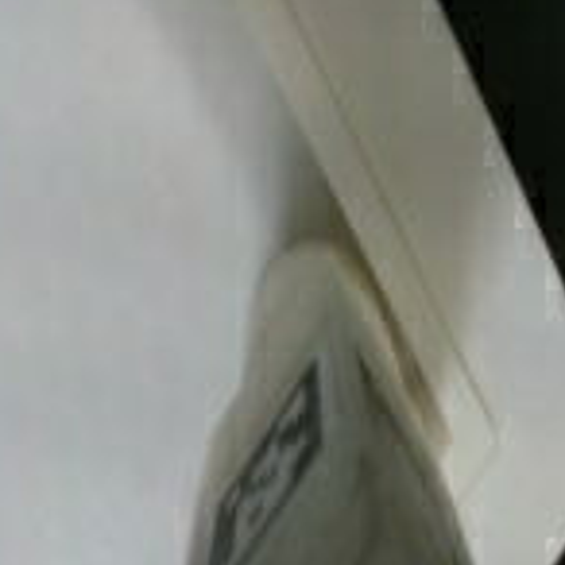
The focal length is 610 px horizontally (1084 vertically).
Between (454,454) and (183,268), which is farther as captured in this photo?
(183,268)

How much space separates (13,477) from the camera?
0.483 feet

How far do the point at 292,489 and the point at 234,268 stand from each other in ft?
0.241

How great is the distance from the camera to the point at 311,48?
0.111m

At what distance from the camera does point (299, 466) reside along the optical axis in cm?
7.3

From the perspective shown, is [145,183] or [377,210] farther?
[145,183]

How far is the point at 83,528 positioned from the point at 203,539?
7.0 cm

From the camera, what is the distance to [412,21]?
111mm

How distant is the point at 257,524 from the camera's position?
0.245 ft

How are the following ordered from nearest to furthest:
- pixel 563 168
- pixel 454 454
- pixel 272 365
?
pixel 272 365, pixel 454 454, pixel 563 168

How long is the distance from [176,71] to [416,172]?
0.055 m

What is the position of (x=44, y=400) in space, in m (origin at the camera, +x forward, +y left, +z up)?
(0.145, 0.054, -0.015)

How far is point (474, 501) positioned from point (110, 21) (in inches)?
3.74

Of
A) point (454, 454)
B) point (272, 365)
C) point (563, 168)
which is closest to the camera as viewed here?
point (272, 365)

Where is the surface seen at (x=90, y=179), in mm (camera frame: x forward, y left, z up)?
(139, 42, 13)

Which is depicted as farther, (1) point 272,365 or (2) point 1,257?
(2) point 1,257

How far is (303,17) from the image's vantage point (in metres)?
0.111

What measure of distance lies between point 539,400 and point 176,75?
8.6 cm

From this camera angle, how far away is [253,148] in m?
0.138

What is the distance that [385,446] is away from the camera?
6.6cm

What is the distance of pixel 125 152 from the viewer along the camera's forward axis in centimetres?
13.8

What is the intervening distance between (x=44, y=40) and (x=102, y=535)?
6.5 cm

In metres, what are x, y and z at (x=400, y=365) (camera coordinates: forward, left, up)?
(0.121, -0.024, -0.009)
